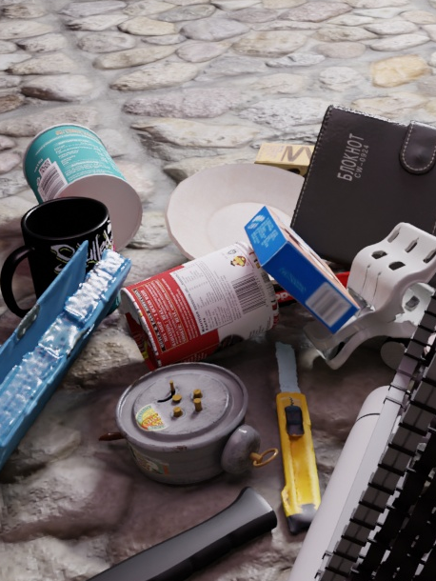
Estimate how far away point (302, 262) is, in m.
0.755
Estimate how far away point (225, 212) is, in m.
0.906
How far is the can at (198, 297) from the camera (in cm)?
78.0
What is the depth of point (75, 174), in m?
0.922
